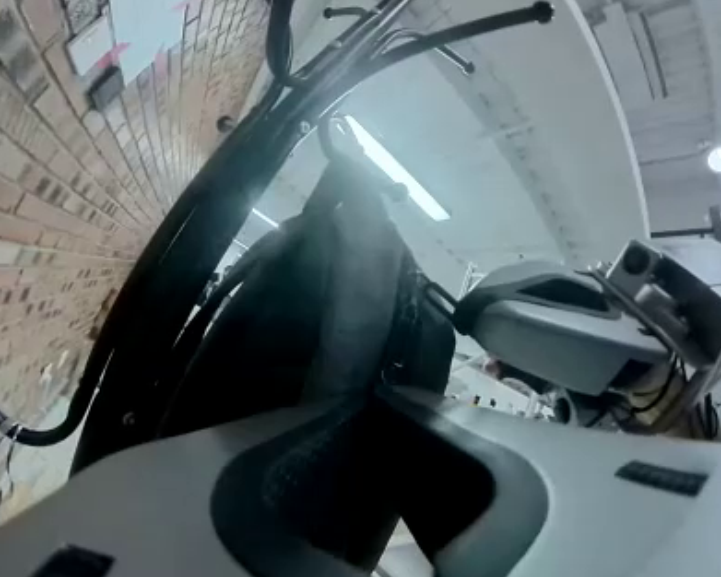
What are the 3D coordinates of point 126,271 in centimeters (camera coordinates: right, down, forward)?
(-158.7, -7.5, 156.5)

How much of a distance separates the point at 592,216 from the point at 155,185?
297.5cm

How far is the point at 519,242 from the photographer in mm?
2598

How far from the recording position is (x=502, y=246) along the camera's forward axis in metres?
2.798

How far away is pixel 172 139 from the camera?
3.141 feet

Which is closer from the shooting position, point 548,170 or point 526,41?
point 526,41

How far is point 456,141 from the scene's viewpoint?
181.7cm

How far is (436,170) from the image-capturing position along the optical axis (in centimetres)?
220.3

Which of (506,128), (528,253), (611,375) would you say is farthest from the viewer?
(528,253)

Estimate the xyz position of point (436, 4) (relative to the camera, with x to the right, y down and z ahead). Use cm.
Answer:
(39.6, -146.3, 98.4)

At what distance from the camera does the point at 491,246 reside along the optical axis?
289.0 centimetres

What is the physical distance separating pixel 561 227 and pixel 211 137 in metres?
2.866

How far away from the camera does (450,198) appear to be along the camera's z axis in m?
2.459

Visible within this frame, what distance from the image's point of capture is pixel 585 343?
9.2 cm

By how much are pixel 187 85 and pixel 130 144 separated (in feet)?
0.964

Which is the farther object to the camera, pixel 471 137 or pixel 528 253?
pixel 528 253

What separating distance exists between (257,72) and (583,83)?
1.862 m

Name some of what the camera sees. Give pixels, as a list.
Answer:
- bag (345, 321)
